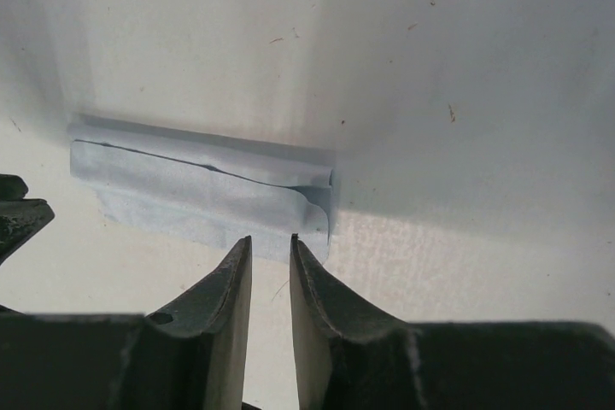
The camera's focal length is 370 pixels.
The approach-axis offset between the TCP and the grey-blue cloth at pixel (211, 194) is 0.036 m.
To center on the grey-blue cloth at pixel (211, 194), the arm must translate left.
